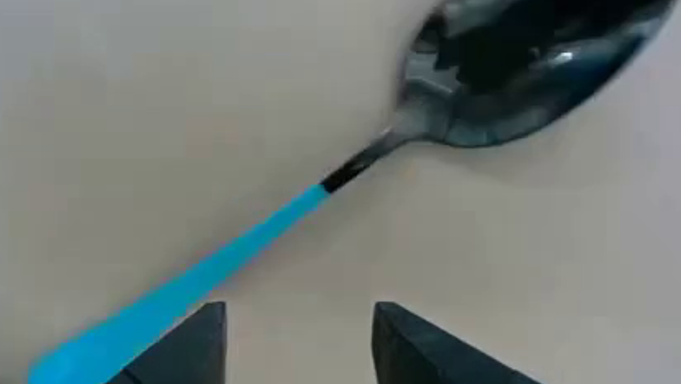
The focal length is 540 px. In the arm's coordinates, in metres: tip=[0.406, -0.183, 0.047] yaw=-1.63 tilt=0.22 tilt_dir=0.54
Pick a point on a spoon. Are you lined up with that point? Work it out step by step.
Spoon: pixel (347, 178)
Spot straight below the gripper: (322, 272)
Error right in the picture ≈ 0.007 m
Error up in the picture ≈ 0.028 m
Picture right, in the arm's axes = (cos(yaw), sin(yaw)) = (cos(-1.63), sin(-1.63)) = (-0.059, -0.998)
Picture up, in the arm's axes = (-sin(yaw), cos(yaw)) = (0.998, -0.059)
Move = error right × picture right + error up × picture up = 0.007 × (-0.059, -0.998) + 0.028 × (0.998, -0.059) = (0.028, -0.009) m
New position = tip + move = (0.406, -0.183) + (0.028, -0.009) = (0.434, -0.192) m
Distance to move = √(0.028² + (-0.009)²) = 0.029 m
Lined up (within 0.02 m)? 0.029 ≥ 0.02, so no
